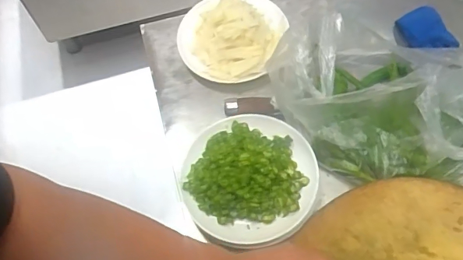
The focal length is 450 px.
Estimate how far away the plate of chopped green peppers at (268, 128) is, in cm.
63.0
